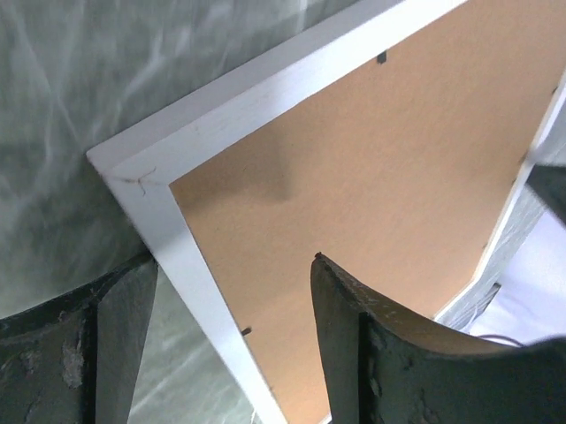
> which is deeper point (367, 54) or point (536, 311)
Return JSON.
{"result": "point (536, 311)"}
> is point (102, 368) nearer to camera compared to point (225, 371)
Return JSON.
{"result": true}
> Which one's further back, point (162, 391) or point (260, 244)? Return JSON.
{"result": "point (162, 391)"}
